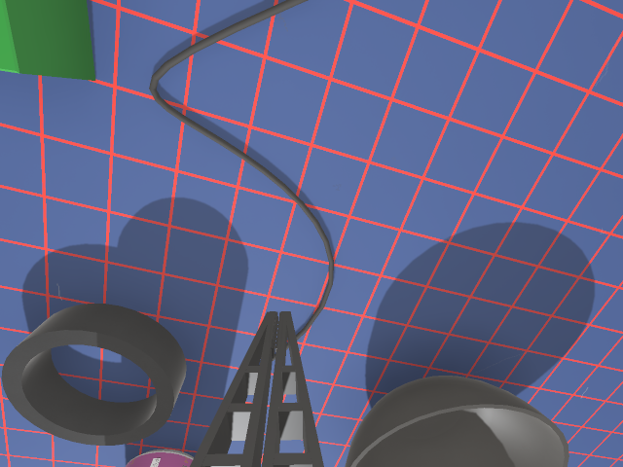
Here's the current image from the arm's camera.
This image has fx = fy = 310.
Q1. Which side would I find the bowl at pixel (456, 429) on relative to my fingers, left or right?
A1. right

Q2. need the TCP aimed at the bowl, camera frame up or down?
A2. down

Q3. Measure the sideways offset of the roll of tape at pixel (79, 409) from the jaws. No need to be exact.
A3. 145 millimetres to the left

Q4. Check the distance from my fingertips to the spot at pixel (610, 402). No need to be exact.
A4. approximately 313 millimetres

